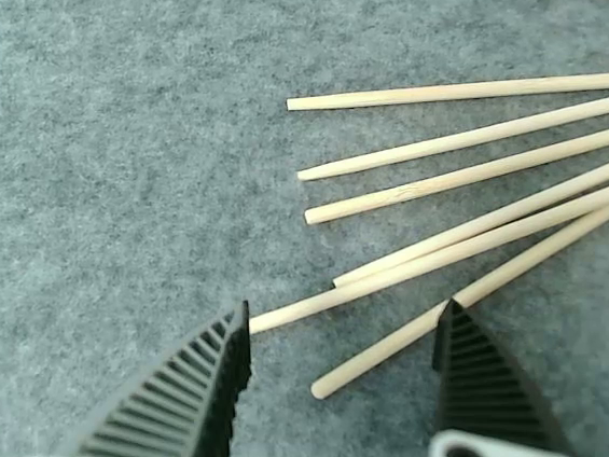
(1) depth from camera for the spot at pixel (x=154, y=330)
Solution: approximately 156 millimeters
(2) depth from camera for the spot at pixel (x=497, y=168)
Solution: approximately 170 millimeters
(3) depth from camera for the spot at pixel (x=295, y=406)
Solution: approximately 150 millimeters
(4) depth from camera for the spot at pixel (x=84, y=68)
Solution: approximately 176 millimeters
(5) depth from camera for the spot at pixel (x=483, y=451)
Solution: approximately 73 millimeters
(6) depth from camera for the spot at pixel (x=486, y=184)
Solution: approximately 170 millimeters
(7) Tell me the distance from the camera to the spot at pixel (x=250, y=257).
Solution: approximately 162 millimeters
